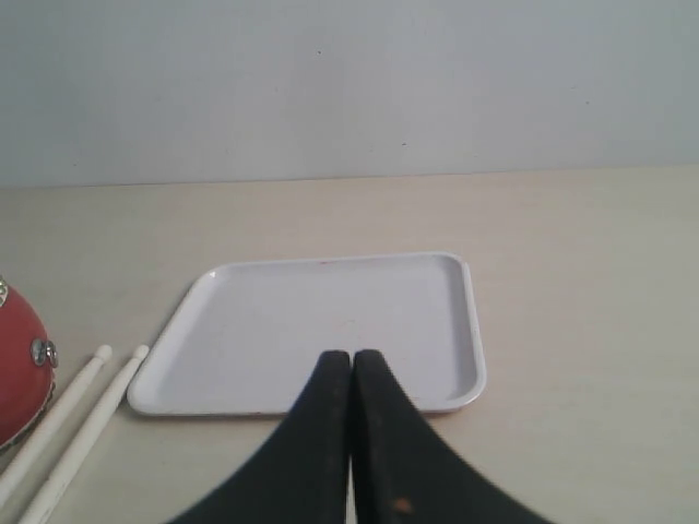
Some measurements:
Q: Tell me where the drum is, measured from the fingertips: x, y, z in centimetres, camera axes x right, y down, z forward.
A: [-23.4, 4.9, 27.6]
